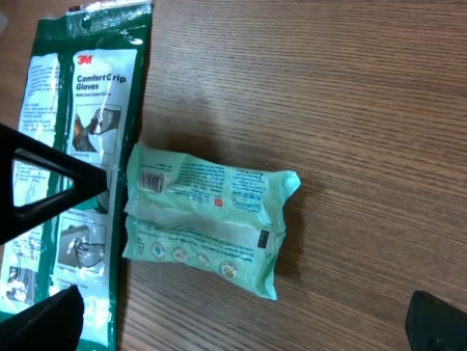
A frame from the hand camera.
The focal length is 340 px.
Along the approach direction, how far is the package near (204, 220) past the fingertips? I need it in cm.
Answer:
11.2
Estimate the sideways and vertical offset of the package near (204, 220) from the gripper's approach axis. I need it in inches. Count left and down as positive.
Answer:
1.0, 1.5
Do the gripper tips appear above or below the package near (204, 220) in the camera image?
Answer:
below
